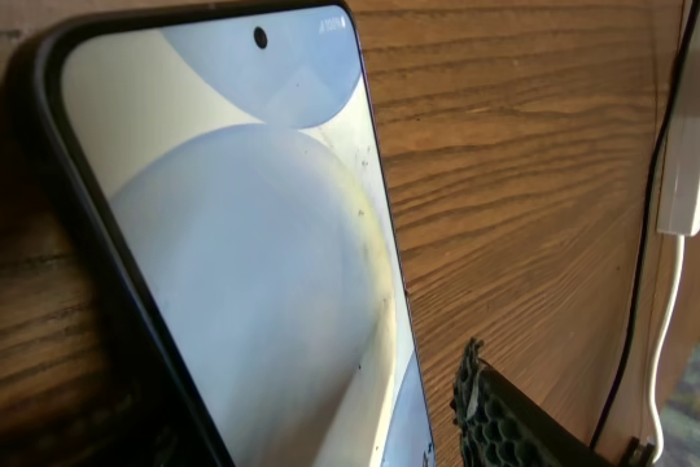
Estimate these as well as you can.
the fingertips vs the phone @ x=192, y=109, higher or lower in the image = lower
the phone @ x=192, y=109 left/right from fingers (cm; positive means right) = -2.3
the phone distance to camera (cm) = 7.3
